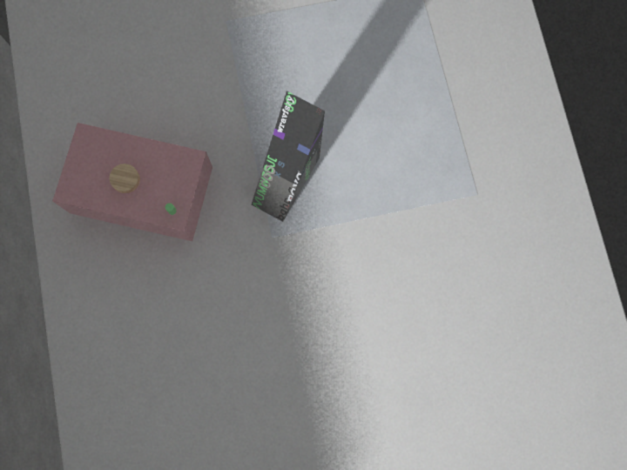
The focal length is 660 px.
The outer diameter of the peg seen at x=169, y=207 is 0.9 cm.
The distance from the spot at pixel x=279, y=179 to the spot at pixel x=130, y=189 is 16.3 cm.
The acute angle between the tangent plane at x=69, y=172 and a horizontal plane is 0 degrees.
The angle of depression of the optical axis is 78 degrees.
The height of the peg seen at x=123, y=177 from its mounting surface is 0.9 cm.
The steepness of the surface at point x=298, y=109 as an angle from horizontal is 58 degrees.
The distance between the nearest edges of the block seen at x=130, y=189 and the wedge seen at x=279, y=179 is 5.6 cm.
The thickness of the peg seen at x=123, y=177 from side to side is 3.1 cm.
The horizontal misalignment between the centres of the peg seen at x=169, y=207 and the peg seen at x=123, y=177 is 6.3 cm.
